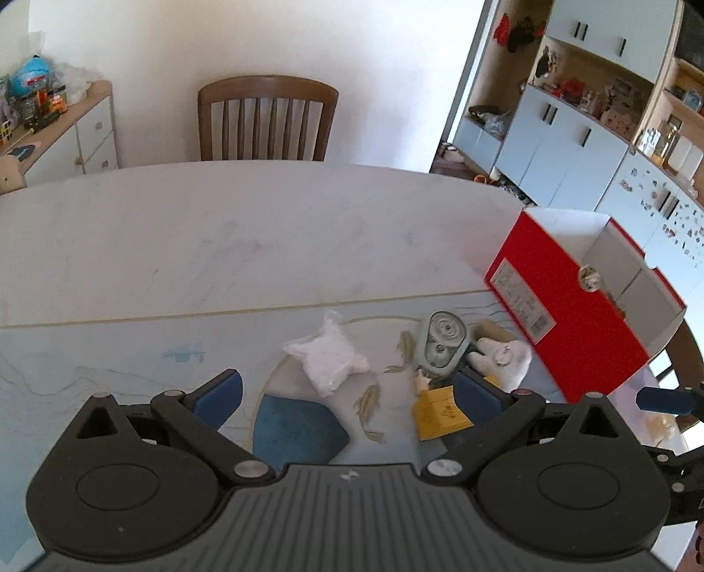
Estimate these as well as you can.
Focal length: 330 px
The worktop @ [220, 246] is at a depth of 33.6 centimetres.
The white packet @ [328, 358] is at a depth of 25.3 centimetres.
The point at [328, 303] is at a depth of 31.3 centimetres.
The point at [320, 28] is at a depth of 80.5 centimetres.
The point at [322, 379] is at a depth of 24.3 centimetres.
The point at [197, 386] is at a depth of 23.0 centimetres.
